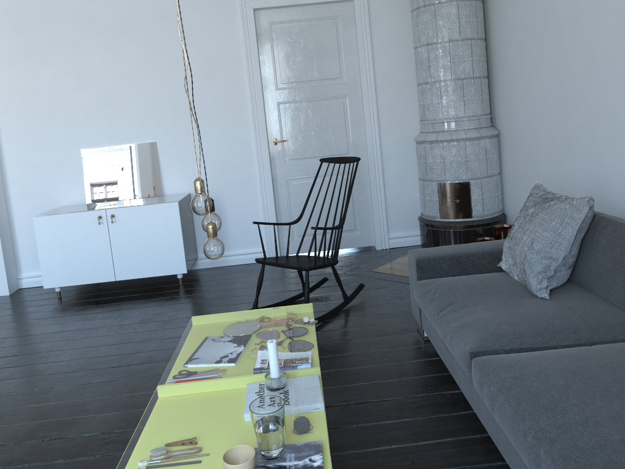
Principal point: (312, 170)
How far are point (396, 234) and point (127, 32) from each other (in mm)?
3126

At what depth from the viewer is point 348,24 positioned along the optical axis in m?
5.01

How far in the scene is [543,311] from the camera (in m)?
2.32

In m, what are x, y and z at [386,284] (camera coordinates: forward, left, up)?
(4.10, -0.57, -0.87)

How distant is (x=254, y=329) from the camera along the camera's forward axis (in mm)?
9255

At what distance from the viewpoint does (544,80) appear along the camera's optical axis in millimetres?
3701

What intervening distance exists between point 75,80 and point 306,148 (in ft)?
7.23

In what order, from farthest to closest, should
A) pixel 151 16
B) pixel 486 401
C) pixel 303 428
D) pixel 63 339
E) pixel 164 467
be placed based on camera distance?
pixel 303 428 > pixel 164 467 > pixel 151 16 > pixel 63 339 > pixel 486 401

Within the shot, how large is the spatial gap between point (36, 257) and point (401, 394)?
3.94 m

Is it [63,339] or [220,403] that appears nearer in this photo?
[63,339]

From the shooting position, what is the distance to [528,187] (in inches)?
163

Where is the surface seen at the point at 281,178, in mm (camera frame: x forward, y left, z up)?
(5120, 294, -78)

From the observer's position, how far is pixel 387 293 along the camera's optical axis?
3.90m

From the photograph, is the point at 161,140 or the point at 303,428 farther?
the point at 303,428

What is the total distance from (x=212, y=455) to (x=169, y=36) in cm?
720

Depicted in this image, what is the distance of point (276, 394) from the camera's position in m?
9.65

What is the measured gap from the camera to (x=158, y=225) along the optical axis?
4499mm

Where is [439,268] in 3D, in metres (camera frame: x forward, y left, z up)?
(2.99, -0.71, -0.54)

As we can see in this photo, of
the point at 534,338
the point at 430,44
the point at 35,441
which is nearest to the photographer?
the point at 534,338

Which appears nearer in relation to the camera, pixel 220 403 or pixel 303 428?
pixel 220 403

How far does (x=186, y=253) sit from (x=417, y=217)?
5.11m

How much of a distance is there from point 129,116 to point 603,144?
12.7ft

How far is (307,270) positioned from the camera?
3360 millimetres
